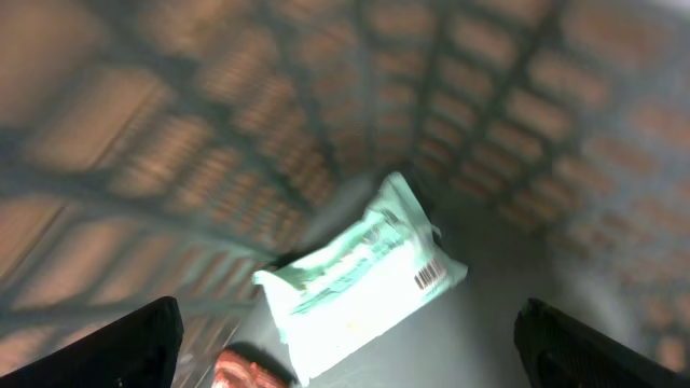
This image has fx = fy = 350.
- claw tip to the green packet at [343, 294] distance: 15.0 centimeters
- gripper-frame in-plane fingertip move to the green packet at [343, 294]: 0.3 centimeters to the left / 9.6 centimeters down
